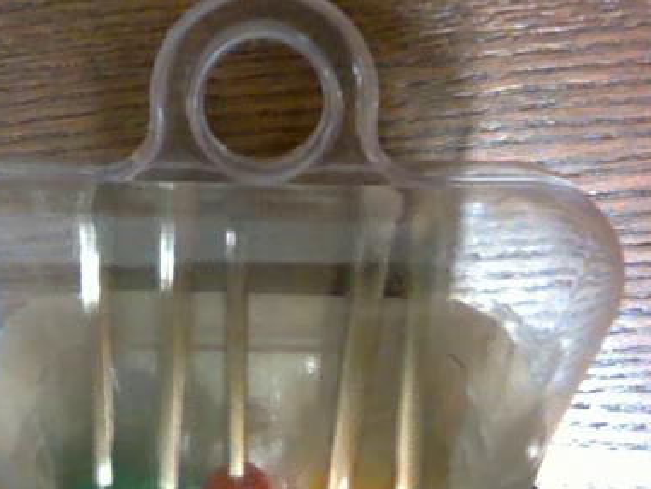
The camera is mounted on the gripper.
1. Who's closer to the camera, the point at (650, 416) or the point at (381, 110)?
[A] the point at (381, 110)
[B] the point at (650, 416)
A
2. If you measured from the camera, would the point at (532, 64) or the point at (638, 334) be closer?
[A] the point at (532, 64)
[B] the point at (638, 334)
A
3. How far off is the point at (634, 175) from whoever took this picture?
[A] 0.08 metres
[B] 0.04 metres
A
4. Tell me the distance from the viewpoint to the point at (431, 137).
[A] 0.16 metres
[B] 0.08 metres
B
